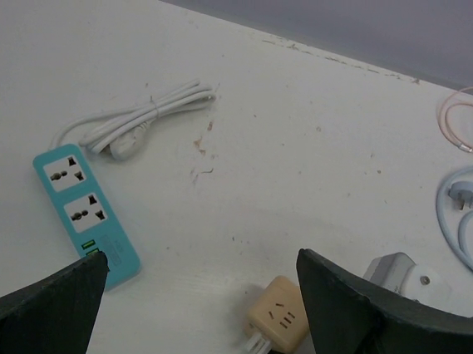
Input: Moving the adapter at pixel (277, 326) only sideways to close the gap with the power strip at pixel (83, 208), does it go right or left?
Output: left
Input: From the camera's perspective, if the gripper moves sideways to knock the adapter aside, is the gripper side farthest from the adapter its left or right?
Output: left
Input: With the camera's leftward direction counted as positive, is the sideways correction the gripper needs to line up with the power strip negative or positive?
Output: positive
